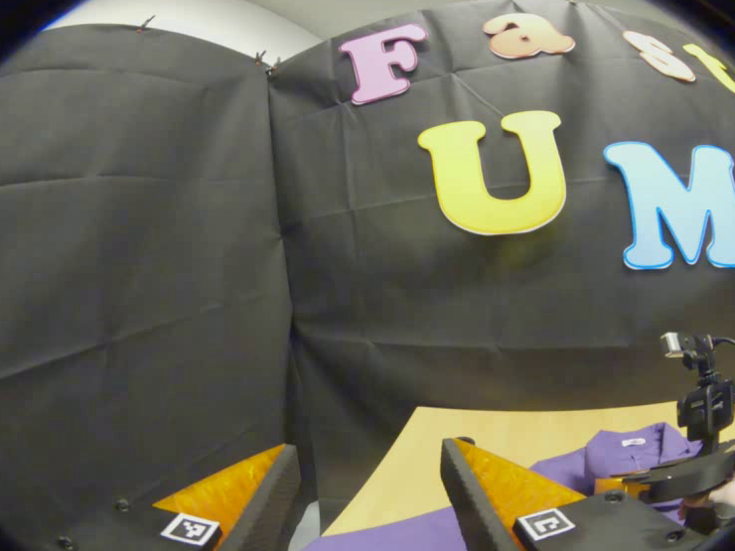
Estimate, in the real 3D scene, the distance from the point at (x=302, y=409) to the point at (x=306, y=286). (in metres)
Somewhere around 0.513 m.
Any idea how far the point at (x=455, y=114) is from the point at (x=226, y=170)? (in metres)
~0.707 m
Say the depth of the point at (x=171, y=502). (in metres)
0.064 m or so.
